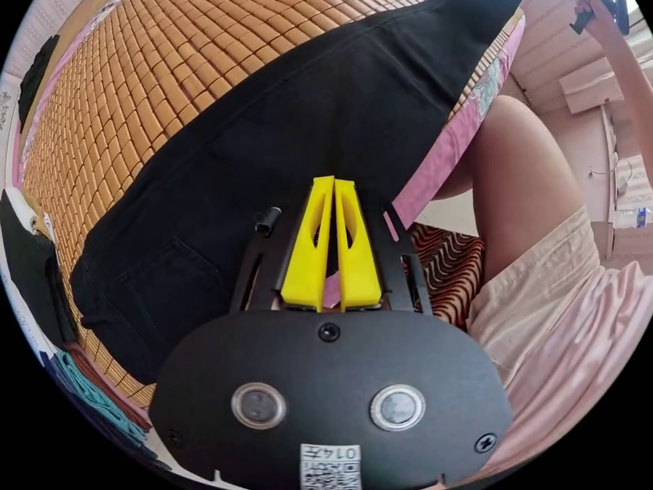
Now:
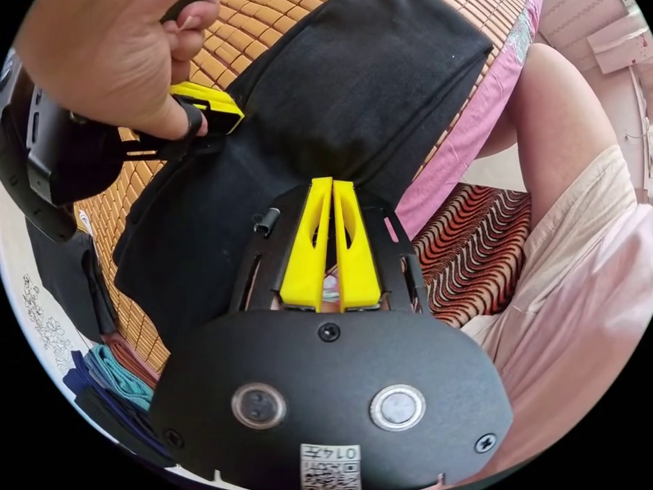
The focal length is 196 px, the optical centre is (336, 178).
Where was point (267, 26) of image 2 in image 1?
[237, 60]
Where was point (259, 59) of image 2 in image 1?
[224, 98]
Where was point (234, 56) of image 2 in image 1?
[202, 89]
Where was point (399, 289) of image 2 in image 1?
on the gripper
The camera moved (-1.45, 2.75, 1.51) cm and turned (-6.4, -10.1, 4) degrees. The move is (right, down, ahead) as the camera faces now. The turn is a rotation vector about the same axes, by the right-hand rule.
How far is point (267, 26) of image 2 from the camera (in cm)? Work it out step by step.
Match in image 1: (237, 60)
Lens distortion: too large to triangulate
Depth by eye ≈ 20.4 cm
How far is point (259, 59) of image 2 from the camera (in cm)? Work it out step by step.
Match in image 1: (224, 98)
Lens distortion: too large to triangulate
Depth by eye ≈ 18.8 cm
